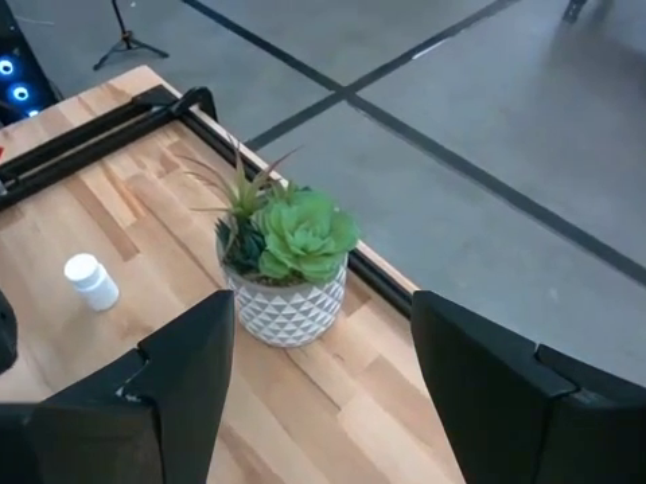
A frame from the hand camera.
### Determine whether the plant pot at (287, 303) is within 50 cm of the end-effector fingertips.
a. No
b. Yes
b

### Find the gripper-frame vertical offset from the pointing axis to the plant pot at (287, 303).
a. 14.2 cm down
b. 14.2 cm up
a

